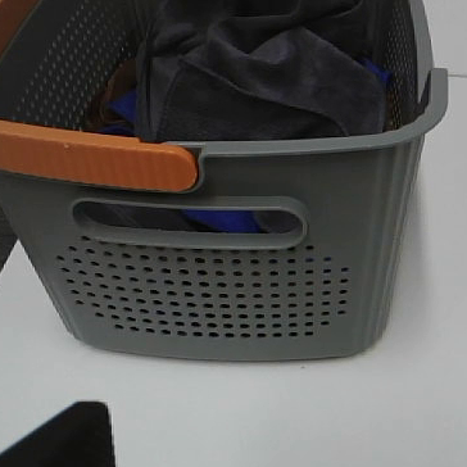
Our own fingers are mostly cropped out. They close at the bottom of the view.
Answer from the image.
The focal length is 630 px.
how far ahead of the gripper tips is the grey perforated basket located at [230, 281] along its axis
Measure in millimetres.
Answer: 238
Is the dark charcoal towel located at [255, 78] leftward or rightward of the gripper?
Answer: left
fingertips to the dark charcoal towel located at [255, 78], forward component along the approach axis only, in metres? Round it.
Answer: 0.43
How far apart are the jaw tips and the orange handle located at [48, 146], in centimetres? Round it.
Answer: 23
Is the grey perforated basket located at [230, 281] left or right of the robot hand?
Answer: left
